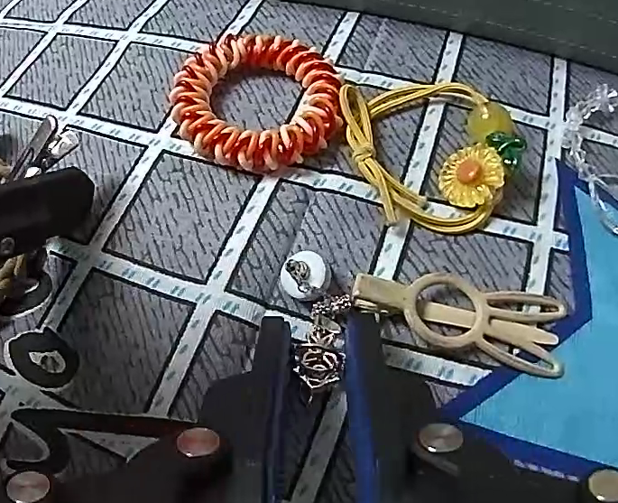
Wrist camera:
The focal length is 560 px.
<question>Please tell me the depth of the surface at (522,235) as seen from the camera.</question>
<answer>144mm.</answer>
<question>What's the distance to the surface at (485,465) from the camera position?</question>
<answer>75mm.</answer>
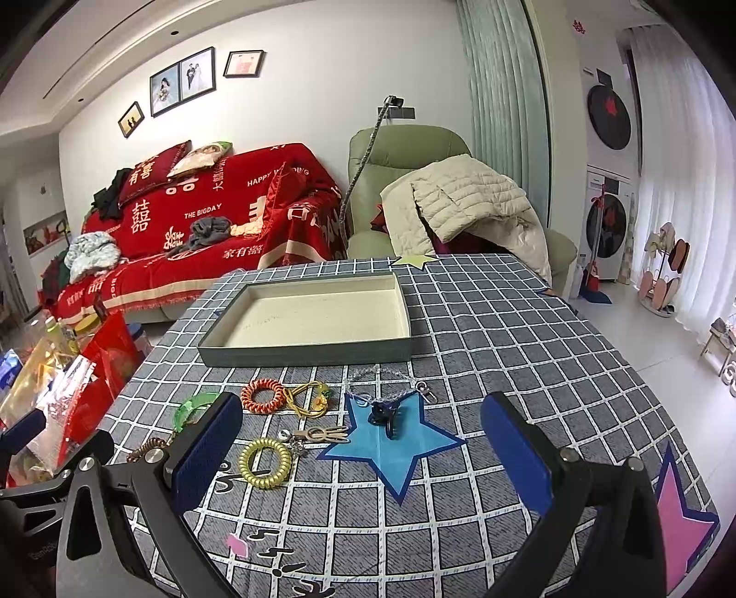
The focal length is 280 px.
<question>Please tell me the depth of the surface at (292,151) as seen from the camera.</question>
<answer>1573mm.</answer>
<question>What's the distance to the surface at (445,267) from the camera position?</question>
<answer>599mm.</answer>
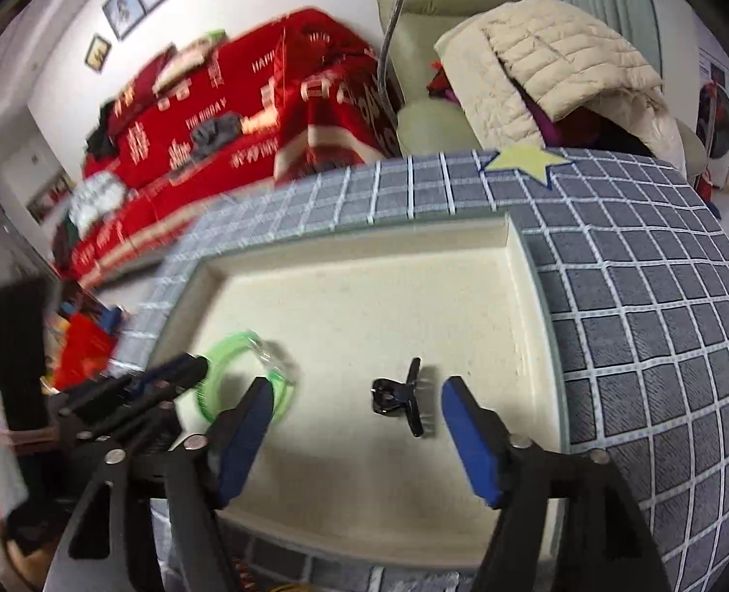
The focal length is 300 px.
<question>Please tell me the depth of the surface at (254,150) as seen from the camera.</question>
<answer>908mm.</answer>
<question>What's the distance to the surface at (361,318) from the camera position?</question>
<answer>211mm.</answer>
